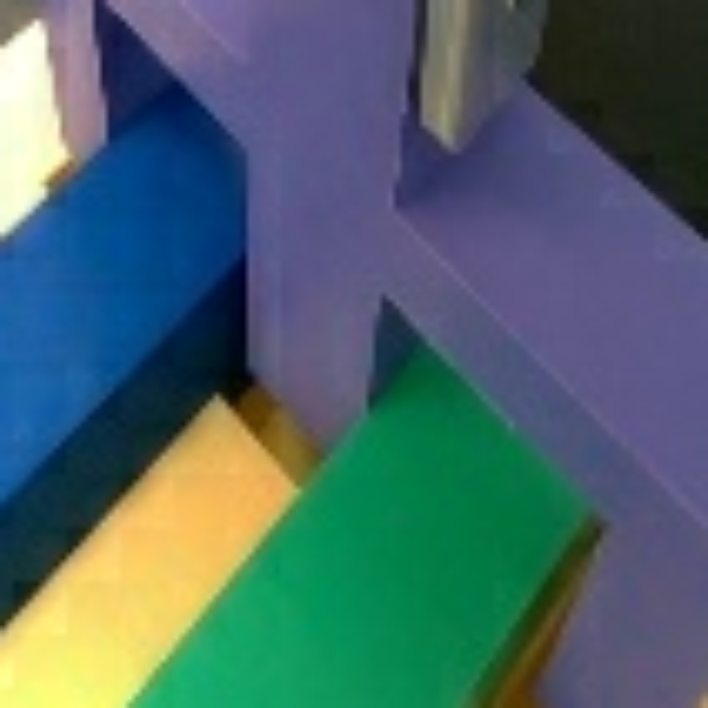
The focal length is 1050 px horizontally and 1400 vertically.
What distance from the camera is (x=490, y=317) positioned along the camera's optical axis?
15.0 centimetres

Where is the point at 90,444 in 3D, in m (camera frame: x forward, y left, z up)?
(0.191, 0.048, -0.012)

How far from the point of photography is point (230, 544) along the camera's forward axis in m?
0.206

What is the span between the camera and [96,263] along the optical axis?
0.200 metres

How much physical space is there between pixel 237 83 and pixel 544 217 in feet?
0.173

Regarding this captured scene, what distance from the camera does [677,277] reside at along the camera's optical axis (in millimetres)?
153

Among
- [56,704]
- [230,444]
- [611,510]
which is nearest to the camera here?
[611,510]

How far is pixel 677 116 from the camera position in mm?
296

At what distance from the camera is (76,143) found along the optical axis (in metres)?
0.235

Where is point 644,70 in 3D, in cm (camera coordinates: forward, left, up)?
(29.8, -8.4, 6.2)

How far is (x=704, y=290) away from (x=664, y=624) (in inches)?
1.44

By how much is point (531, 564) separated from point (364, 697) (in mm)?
33

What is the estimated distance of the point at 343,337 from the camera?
184mm

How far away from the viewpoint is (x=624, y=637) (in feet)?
0.542

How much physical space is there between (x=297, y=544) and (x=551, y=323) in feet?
0.183

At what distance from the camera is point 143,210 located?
20.6 centimetres

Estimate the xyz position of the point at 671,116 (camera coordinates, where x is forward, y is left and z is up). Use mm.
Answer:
(298, -91, 51)

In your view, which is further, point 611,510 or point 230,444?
point 230,444

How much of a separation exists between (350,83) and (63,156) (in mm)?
121

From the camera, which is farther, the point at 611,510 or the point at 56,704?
the point at 56,704

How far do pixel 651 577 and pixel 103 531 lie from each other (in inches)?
4.13

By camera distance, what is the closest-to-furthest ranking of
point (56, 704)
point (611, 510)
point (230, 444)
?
1. point (611, 510)
2. point (56, 704)
3. point (230, 444)
